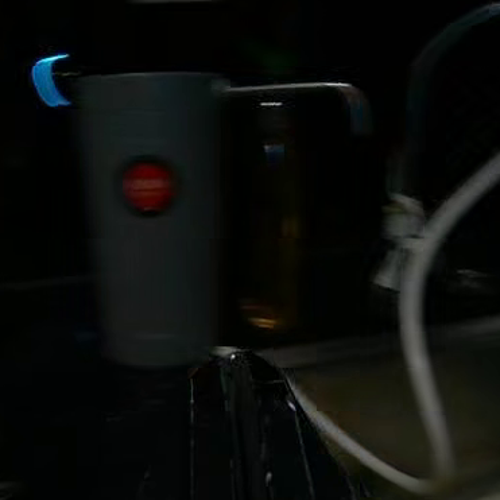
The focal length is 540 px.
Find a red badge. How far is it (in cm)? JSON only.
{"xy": [147, 181], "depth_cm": 41.9}
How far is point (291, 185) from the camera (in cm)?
51.3
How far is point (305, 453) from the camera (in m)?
0.073
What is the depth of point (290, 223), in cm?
52.4
